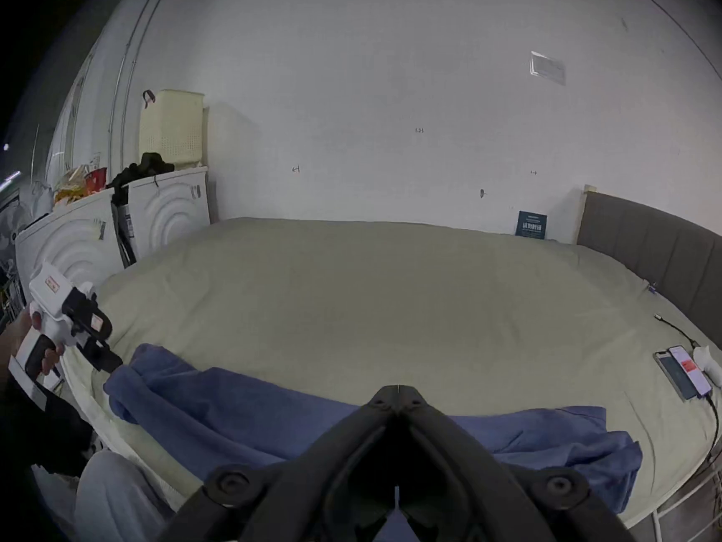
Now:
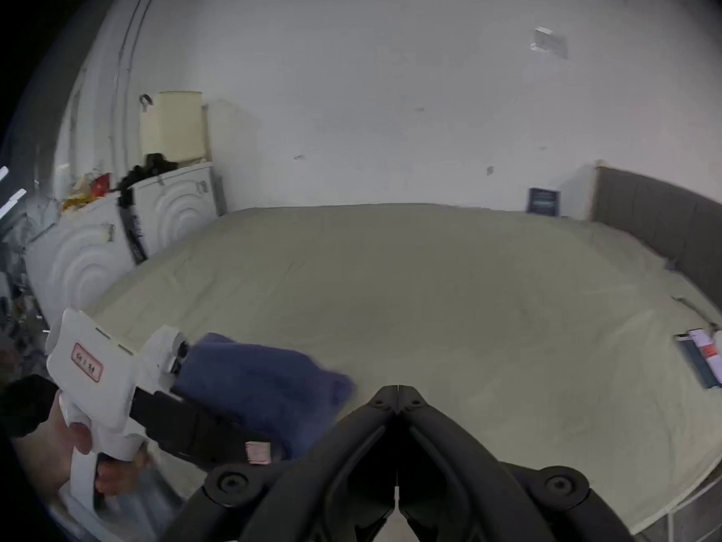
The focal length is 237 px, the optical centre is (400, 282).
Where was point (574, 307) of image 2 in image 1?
[561, 328]
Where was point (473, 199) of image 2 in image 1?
[463, 220]
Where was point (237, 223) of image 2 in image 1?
[229, 231]
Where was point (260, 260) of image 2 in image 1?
[257, 272]
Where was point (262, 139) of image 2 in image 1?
[260, 148]
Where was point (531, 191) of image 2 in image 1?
[521, 214]
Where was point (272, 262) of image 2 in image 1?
[269, 274]
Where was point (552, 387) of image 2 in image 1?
[543, 401]
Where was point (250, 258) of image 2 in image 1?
[247, 269]
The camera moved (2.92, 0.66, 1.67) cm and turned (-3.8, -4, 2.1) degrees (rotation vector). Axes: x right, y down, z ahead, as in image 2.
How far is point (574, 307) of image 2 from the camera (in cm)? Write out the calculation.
Match in image 1: (561, 328)
Lens distortion: too large to triangulate
Depth by eye ≈ 36.1 cm
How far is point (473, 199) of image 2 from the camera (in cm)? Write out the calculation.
Match in image 1: (463, 220)
Lens distortion: small
With the camera's turn undone = (463, 220) rotated by (3.8, 4, -2.1) degrees = (480, 199)
Disparity in x = 480 − 473 = 7 px, too small to triangulate
Depth by eye ≈ 110.2 cm
